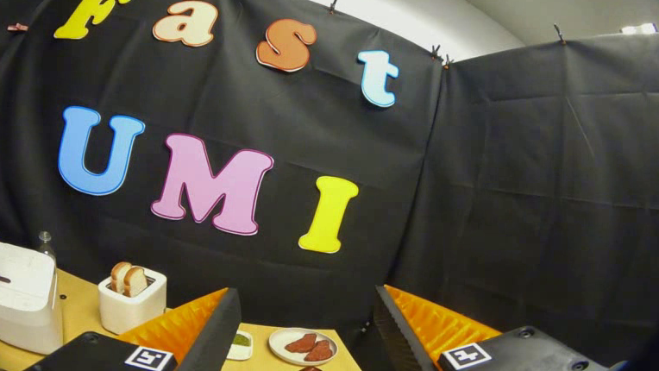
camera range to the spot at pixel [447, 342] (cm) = 8
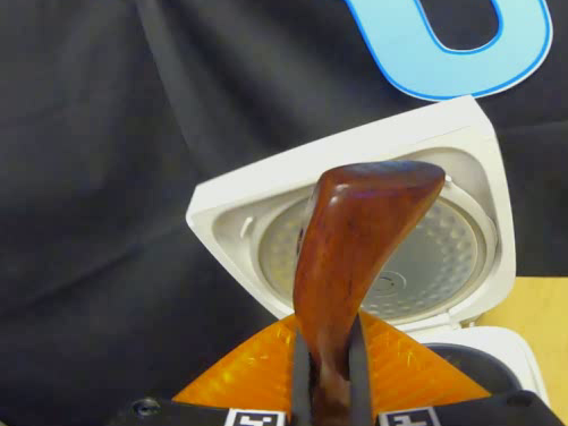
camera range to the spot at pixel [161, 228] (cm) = 86
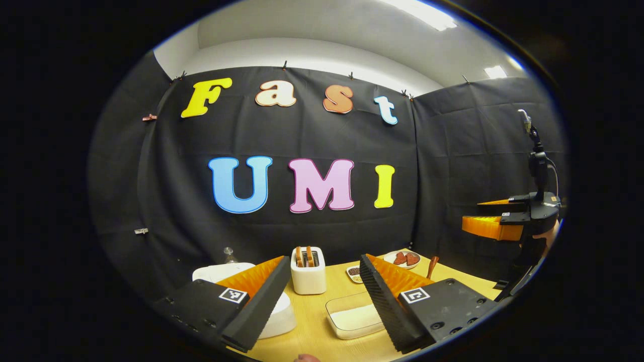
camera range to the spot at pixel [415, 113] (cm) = 102
